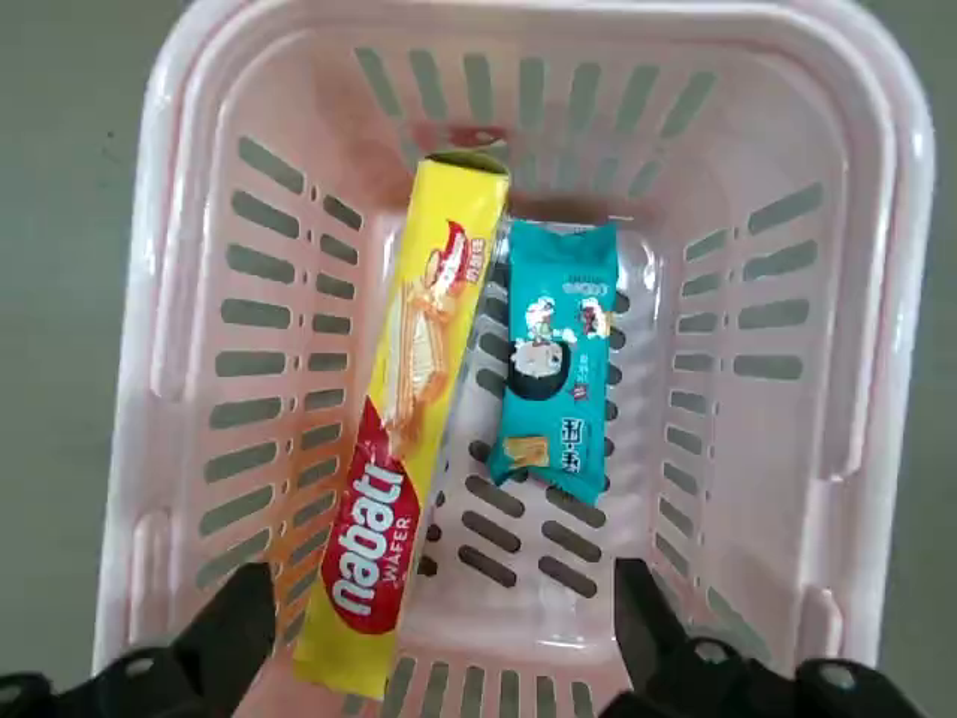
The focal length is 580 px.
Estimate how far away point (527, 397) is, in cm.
25.9
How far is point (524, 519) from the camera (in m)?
0.296
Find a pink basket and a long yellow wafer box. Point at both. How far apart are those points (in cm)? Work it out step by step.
Pink basket: pixel (875, 195), depth ≈ 14.1 cm
Long yellow wafer box: pixel (410, 404), depth ≈ 20.2 cm
Gap across the image ≈ 13.4 cm
Depth gap = 20.2 - 14.1 = 6.1 cm
Straight-line distance = √(gap across the image² + depth gap²) = √(13.4² + 6.1²) = 14.7 cm
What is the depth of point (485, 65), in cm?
17.2
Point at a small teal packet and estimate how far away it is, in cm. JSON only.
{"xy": [558, 355], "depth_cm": 25.8}
